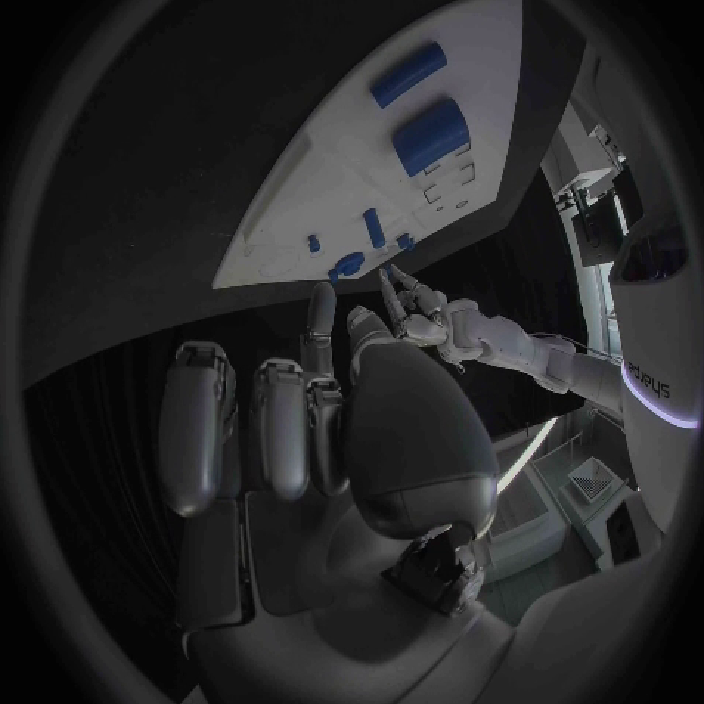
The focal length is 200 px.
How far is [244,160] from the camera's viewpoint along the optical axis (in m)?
0.105

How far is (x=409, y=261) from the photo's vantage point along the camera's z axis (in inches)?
22.99

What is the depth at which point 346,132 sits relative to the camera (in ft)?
0.365

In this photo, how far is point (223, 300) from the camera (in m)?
0.284

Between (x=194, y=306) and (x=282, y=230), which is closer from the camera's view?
(x=282, y=230)

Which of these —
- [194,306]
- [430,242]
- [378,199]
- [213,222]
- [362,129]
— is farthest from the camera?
[430,242]

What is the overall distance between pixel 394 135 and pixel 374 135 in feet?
0.069

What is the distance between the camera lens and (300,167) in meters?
0.114

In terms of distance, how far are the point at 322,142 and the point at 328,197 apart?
0.049 metres

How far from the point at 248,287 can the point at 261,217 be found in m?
0.174

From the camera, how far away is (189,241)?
140 millimetres

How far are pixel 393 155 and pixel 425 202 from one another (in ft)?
0.426

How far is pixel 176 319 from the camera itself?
24.1 cm

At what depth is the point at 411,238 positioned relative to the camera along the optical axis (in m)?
0.357

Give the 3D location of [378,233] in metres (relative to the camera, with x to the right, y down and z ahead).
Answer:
(0.030, -0.106, 0.209)

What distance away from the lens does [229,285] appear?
0.246 meters

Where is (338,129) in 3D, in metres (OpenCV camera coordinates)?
(-0.008, -0.126, 0.106)

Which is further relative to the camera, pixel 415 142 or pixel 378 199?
pixel 378 199

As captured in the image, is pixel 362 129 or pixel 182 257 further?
pixel 182 257

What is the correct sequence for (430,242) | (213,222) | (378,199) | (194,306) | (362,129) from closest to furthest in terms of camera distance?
1. (362,129)
2. (213,222)
3. (378,199)
4. (194,306)
5. (430,242)

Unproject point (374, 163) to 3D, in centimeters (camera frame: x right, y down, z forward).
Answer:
(2.2, -14.1, 15.3)

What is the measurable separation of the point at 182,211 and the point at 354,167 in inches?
5.92

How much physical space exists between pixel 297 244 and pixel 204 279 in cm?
12.9
